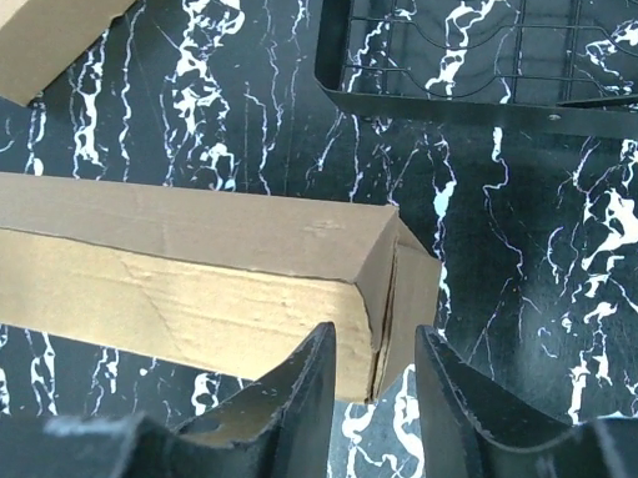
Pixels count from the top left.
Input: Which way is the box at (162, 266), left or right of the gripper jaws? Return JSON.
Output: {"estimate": "left"}
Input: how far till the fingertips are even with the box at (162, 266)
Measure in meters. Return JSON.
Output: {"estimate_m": 0.042}
